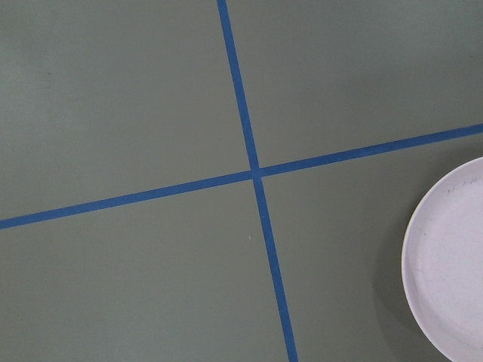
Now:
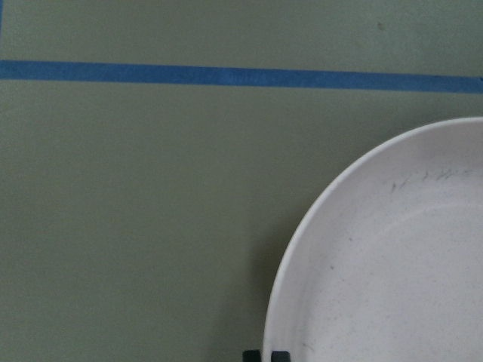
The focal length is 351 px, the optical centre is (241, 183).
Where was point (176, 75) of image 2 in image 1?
[339, 156]
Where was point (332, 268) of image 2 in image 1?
[432, 233]
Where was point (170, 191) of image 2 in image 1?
[348, 211]
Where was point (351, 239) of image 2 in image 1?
[439, 218]
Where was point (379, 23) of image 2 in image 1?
[434, 105]
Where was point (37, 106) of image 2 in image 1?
[281, 184]
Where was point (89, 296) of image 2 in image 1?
[323, 263]
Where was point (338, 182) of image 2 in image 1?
[429, 194]
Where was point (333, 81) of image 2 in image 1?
[415, 141]
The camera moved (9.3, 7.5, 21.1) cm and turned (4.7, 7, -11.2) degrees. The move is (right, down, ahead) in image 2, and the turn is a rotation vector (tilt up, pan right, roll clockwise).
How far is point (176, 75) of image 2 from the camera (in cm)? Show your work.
Match in image 1: (339, 156)
Lens distortion: small
Without the rotation = (339, 156) rotated by (-4.7, -7, 11.2) degrees = (295, 200)
Parallax in y = 200 - 75 = 125 px
Pixels from centre = 200 - 183 = 17 px
Depth = (focal length × move down - pixels from centre × move ahead) / parallax = (351 × 7.5 - 17 × 21.1) / 125 = (2632.5 - 358.7) / 125 = 2273.8 / 125 = 18.2 cm
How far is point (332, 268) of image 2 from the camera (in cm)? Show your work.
Match in image 1: (432, 233)
Lens distortion: small
Without the rotation = (432, 233) rotated by (-4.7, -7, 11.2) degrees = (368, 290)
Parallax in x = 368 - 332 = 36 px
Pixels from centre = 368 - 241 = 127 px
Depth = (focal length × move right - pixels from centre × move ahead) / parallax = (351 × 9.3 - 127 × 21.1) / 36 = (3264.3 - 2679.7) / 36 = 584.6 / 36 = 16.2 cm
